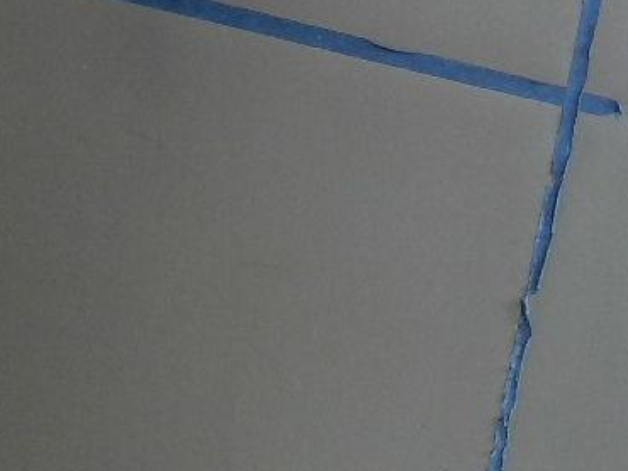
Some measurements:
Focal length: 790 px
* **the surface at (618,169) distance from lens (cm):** 40.8
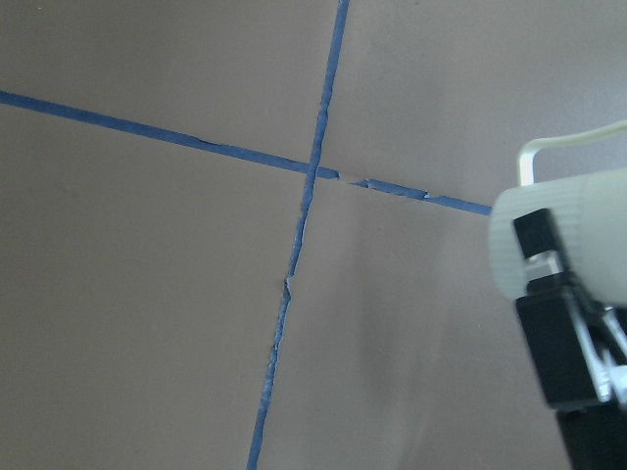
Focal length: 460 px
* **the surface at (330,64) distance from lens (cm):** 43.7
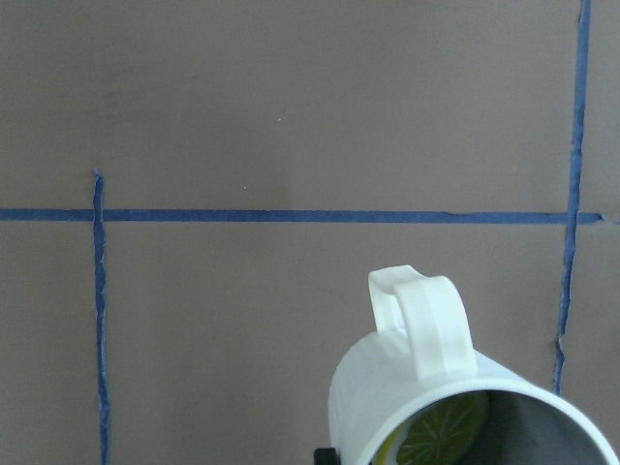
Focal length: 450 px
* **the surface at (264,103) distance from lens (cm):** 36.2
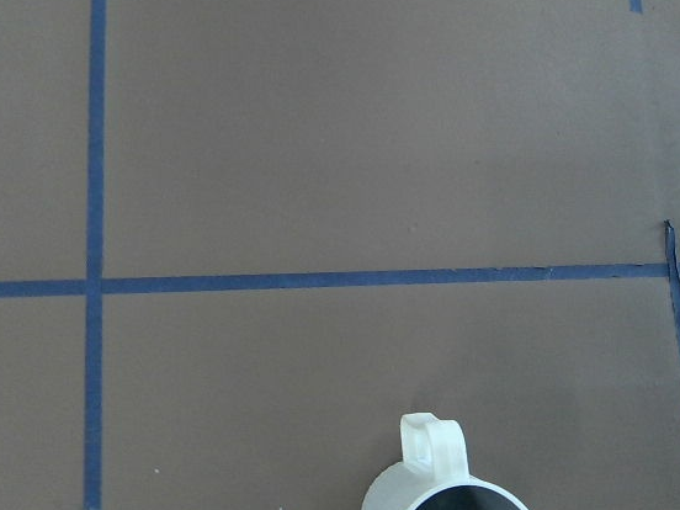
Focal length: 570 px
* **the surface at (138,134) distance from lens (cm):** 38.7
